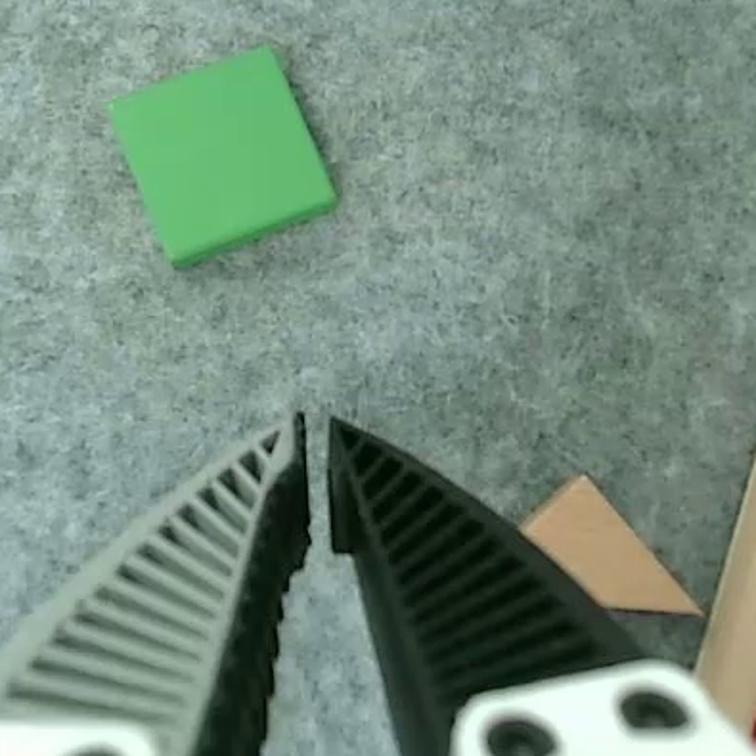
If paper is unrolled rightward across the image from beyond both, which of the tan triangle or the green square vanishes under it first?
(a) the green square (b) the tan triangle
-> (a)
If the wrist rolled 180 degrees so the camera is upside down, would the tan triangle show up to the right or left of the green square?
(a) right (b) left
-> (b)
